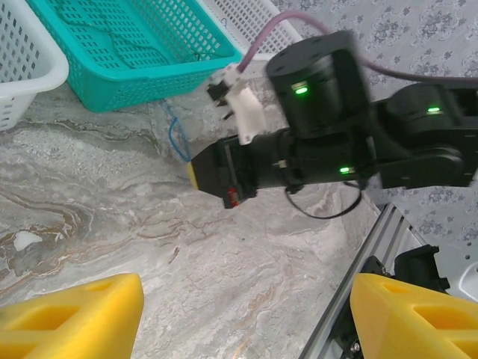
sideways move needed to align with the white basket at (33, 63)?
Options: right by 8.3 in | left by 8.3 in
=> left by 8.3 in
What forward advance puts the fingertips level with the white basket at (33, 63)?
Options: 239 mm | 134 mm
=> 239 mm
